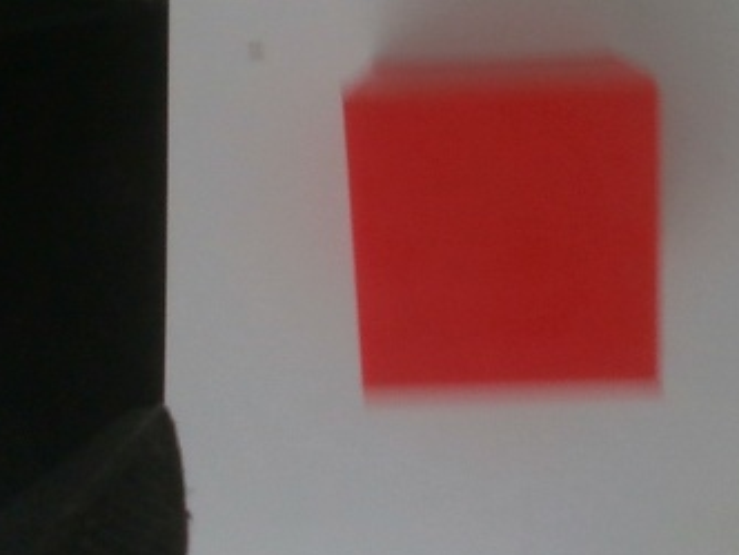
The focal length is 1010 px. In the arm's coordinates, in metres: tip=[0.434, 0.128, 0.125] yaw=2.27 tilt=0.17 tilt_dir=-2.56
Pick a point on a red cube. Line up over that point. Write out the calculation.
Red cube: pixel (506, 230)
Going straight down, the gripper lands at: (480, 357)
Error right in the image ≈ 0.005 m
Error up in the image ≈ 0.021 m
Image right, in the arm's axes = (cos(yaw), sin(yaw)) = (cos(2.27), sin(2.27)) = (-0.644, 0.765)
Image up, in the arm's axes = (-sin(yaw), cos(yaw)) = (-0.765, -0.644)
Move = error right * image right + error up * image up = 0.005 * (-0.644, 0.765) + 0.021 * (-0.765, -0.644) = (-0.019, -0.010) m
New position = tip + move = (0.434, 0.128) + (-0.019, -0.010) = (0.415, 0.118) m
Distance to move = sqrt((-0.019)^2 + (-0.010)^2) = 0.021 m
Lined up already (within 0.02 m)? 0.021 >= 0.02, so no
